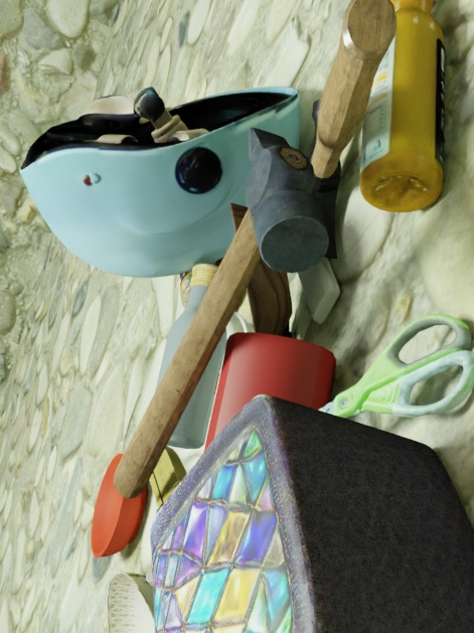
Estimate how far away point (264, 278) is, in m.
0.697
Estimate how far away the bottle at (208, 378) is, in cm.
81.7
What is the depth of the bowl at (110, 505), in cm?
107.1
